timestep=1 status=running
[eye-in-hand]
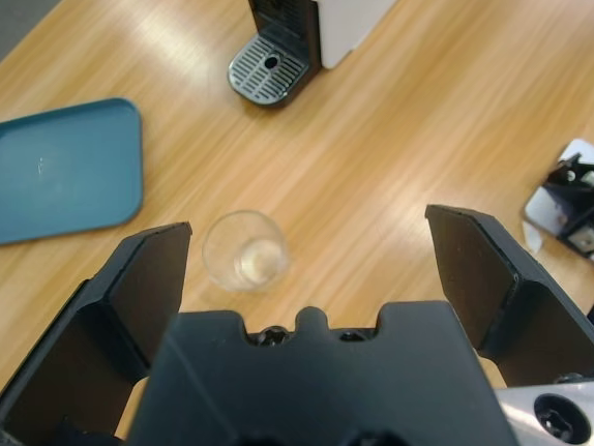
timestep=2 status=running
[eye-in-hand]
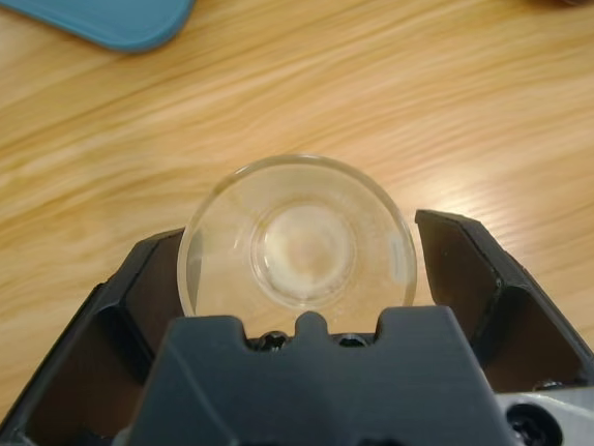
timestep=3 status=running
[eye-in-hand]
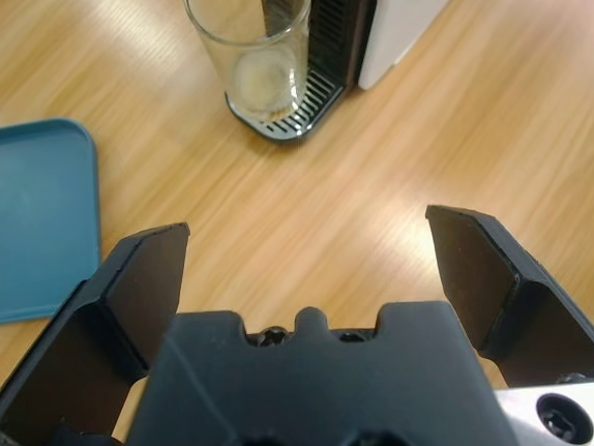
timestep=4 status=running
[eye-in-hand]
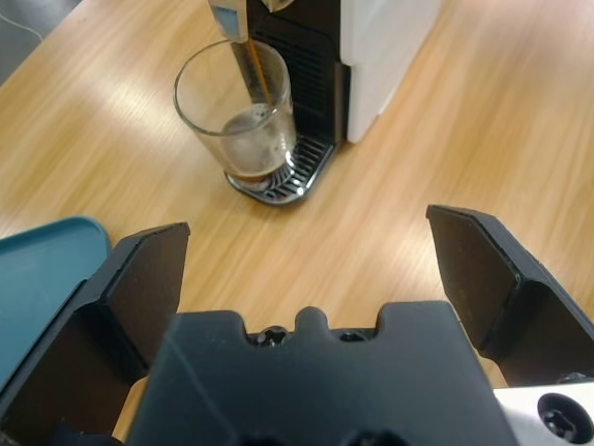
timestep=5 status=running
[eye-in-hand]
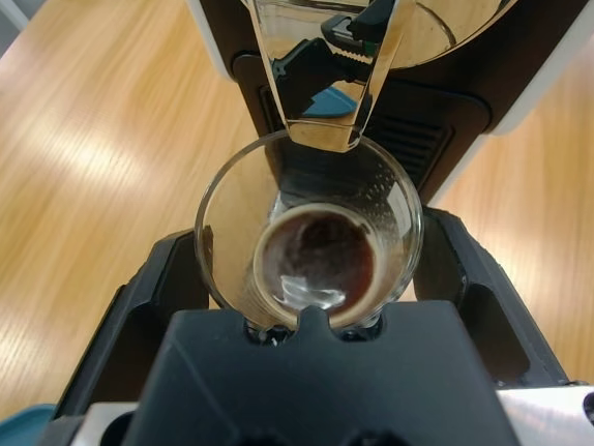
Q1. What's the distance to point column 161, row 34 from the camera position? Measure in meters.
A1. 0.294 m

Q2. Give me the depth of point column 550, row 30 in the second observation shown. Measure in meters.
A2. 0.158 m

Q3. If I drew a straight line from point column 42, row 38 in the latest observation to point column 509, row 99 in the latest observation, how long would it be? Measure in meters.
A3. 0.404 m

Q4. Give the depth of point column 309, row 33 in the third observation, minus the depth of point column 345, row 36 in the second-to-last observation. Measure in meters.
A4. 0.066 m

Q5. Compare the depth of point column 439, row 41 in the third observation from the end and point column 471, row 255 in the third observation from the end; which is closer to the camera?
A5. point column 471, row 255 in the third observation from the end

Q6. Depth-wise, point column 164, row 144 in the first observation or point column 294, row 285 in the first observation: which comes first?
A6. point column 294, row 285 in the first observation

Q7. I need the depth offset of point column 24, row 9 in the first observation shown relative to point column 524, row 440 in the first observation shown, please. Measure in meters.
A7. 1.583 m

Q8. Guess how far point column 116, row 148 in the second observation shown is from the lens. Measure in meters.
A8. 0.181 m

